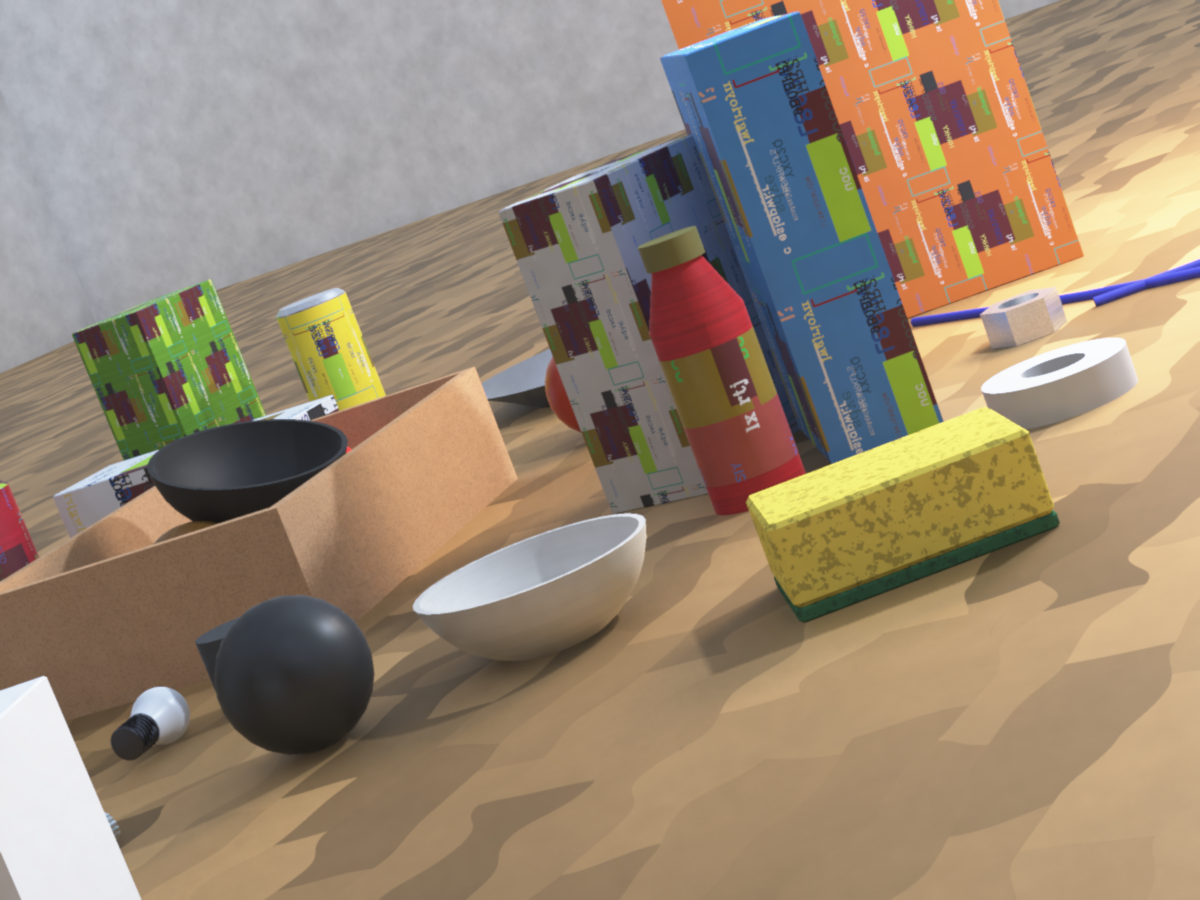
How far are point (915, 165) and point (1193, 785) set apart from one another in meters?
0.913

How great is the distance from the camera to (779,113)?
3.744 feet

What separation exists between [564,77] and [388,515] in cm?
368.5

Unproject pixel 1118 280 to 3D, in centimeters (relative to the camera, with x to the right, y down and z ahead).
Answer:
(30.1, -9.9, 137.4)

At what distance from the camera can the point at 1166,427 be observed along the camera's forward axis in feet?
3.280

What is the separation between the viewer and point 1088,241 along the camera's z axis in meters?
1.551

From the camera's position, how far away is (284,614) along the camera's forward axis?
38.28 inches

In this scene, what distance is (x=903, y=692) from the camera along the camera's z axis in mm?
785

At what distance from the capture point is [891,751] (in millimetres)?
733

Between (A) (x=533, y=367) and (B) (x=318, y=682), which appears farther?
(A) (x=533, y=367)

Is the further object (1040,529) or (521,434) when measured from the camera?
(521,434)

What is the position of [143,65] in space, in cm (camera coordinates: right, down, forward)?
(-104.0, -87.6, 538.1)

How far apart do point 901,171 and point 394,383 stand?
2.766 feet

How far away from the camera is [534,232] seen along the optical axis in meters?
1.214

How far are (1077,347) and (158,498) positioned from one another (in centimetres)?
59.7

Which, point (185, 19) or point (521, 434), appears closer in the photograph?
point (521, 434)

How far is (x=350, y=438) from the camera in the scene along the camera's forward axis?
148.6 cm

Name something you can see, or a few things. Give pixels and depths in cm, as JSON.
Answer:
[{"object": "bulb", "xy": [151, 723], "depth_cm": 108.7}, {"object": "box", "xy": [803, 235], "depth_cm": 115.1}]
